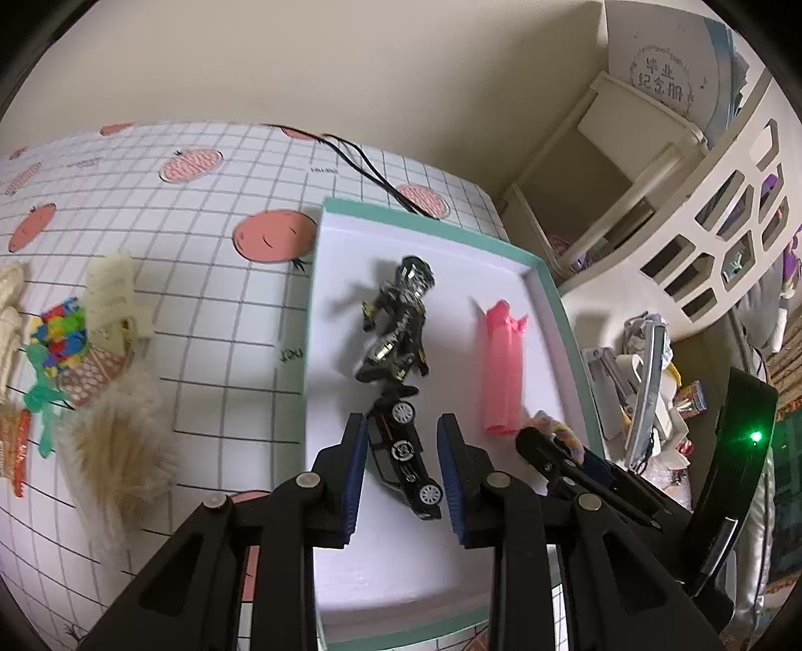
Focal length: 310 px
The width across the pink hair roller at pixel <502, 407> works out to 2.9 centimeters.
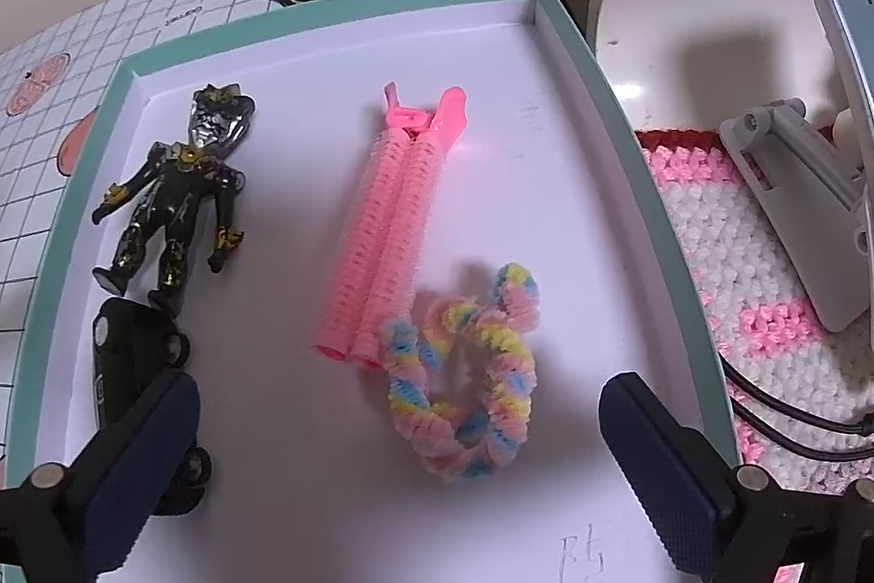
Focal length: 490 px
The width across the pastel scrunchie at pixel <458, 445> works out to 4.0 centimeters.
